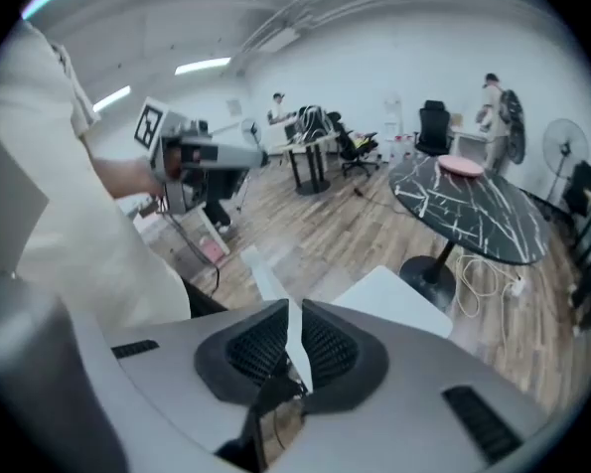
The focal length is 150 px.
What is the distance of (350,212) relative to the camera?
5.263ft

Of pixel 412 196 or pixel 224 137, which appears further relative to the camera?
pixel 224 137

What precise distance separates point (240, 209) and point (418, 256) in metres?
2.378

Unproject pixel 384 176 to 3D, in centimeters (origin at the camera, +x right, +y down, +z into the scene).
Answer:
(136.0, -90.5, 199.5)

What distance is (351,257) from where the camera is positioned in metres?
1.181

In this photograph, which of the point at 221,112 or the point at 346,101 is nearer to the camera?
the point at 346,101

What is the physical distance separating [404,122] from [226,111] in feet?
15.018

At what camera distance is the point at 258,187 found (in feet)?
9.541

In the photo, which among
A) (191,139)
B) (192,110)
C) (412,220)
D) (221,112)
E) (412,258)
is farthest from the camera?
(221,112)

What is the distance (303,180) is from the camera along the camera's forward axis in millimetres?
2625

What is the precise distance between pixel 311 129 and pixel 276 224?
1.175 metres

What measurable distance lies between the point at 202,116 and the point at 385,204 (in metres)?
4.981

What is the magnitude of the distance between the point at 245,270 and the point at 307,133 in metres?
1.574

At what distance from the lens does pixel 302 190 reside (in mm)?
2266

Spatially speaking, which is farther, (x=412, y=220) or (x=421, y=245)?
(x=412, y=220)

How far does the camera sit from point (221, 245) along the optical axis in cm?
150.7

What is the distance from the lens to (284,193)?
237.8cm

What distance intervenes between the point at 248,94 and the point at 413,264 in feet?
18.794

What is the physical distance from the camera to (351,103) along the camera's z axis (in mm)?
2176

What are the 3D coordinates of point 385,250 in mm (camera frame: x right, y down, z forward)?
(743, 123, 1132)

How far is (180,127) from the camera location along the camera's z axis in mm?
139

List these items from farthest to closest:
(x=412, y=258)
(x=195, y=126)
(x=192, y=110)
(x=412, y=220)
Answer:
(x=192, y=110)
(x=412, y=220)
(x=412, y=258)
(x=195, y=126)

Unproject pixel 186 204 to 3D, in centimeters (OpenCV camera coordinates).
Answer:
(-15.0, -4.3, 17.7)
